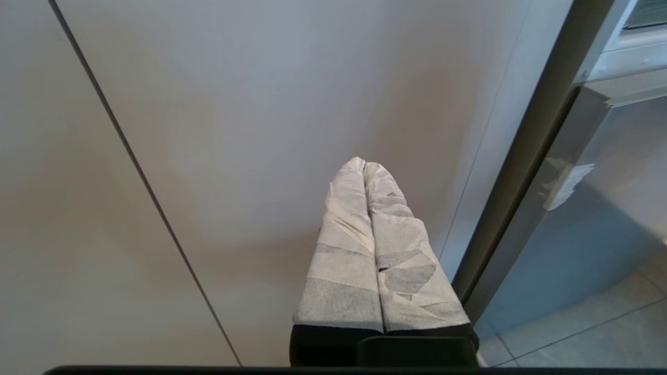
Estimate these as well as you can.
From the camera's point of view, is the point at (466, 220) or the beige cabinet door at (235, 130) farther away?
The point at (466, 220).
What's the range from the camera to the point at (68, 227) (centimeters)? Roughly is fine.
~38 centimetres.
Order the point at (356, 136) and the point at (55, 354) by distance to the camera: which is closest?
The point at (356, 136).
How far is the beige cabinet door at (235, 130) to the point at (195, 59) (centimeters)? Roughly is fine.
~8 centimetres.
Is the point at (195, 59) nearer to the camera than the point at (656, 217), or the other way round?
The point at (195, 59).
What's the range from the camera to the point at (582, 117) (centimeters)? Roughly is fine.
~47 centimetres.
Using depth, how far is the point at (356, 136) from the point at (582, 117) (centimeters)? Roughly is fine.
~32 centimetres.
